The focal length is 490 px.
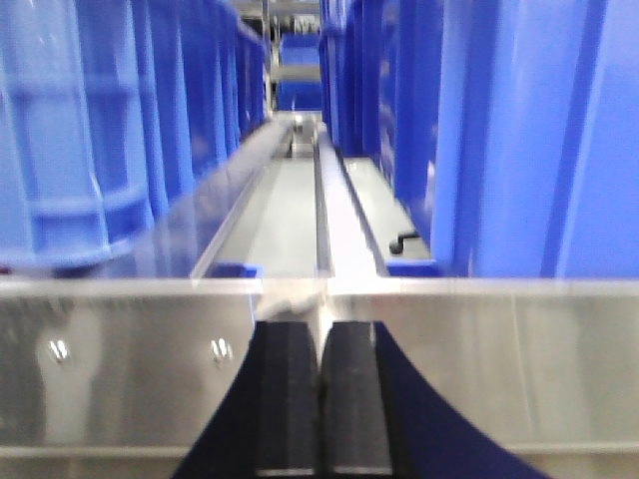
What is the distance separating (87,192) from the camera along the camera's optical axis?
0.752 ft

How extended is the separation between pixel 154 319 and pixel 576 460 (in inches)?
7.12

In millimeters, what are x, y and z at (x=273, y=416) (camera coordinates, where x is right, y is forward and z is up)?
(-7, 76, -30)

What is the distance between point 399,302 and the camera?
19.8 cm

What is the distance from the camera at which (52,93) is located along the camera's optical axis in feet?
0.692

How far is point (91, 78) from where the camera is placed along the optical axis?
0.219 metres

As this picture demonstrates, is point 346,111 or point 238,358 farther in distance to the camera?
point 346,111

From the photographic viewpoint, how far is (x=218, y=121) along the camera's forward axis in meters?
0.497

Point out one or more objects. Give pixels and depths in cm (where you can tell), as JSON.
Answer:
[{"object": "rail", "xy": [499, 360], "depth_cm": 19.5}, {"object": "steel divider", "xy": [325, 199]}]

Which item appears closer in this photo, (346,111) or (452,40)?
(452,40)

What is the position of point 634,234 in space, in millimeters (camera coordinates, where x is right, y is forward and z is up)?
(123, 194, -5)

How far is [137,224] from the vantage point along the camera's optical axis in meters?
0.264

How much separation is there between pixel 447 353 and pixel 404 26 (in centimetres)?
20.8

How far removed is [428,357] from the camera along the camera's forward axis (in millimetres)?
196

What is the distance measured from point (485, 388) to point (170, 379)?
0.122m

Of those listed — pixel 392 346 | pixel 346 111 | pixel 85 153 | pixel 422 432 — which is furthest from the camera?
pixel 346 111

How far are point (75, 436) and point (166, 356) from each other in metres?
0.046

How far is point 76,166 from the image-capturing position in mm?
224
